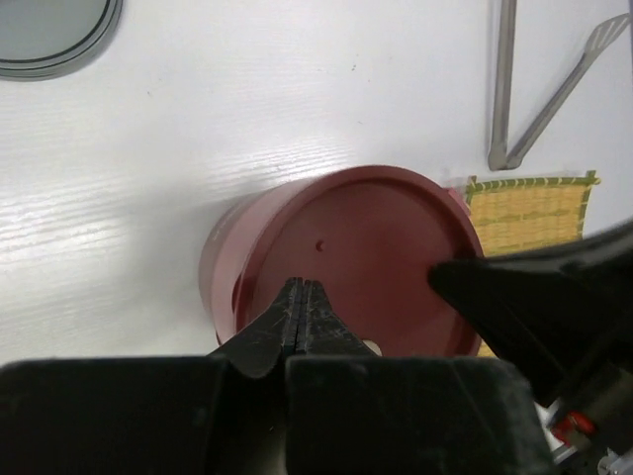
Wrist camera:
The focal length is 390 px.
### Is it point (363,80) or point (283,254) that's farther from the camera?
It would be point (363,80).

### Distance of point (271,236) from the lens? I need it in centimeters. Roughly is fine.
17 cm from the camera.

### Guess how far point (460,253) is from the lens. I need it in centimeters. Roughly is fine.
That's 22 cm.

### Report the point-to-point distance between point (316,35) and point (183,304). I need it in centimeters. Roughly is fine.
Best guess: 26 cm.

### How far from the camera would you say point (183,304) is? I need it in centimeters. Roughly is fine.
31 cm or so.

